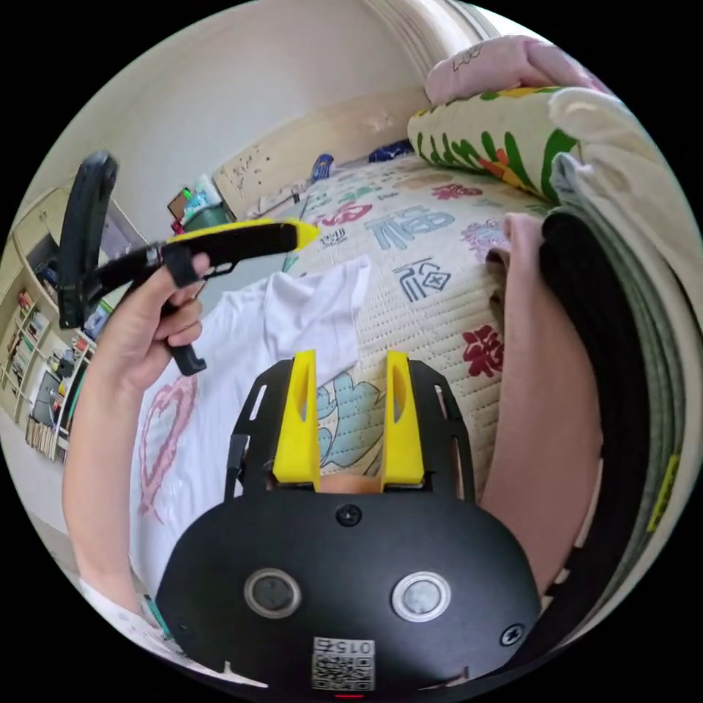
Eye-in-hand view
camera proximity the point at <321, 239> vs the point at <443, 333>:
The point at <443, 333>.
the point at <280, 276> to the point at <443, 333> dist:
332 mm.
estimated 3D distance, the point at <335, 222> to the point at <321, 239>:
108 mm.
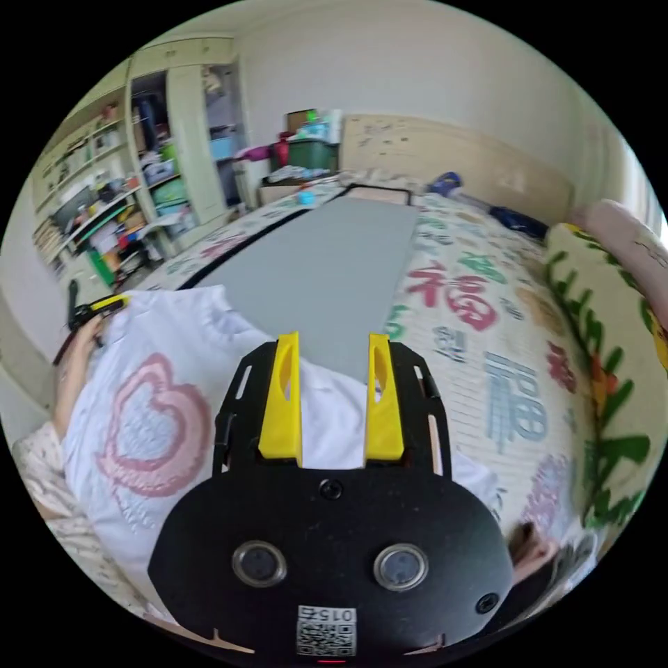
camera proximity the point at <179, 242> vs the point at <452, 212>:
The point at <452, 212>.
the point at <303, 263> to the point at <232, 342> dist:
324 mm.
estimated 3D distance, the point at <472, 371> to the point at <285, 250>:
659 mm.
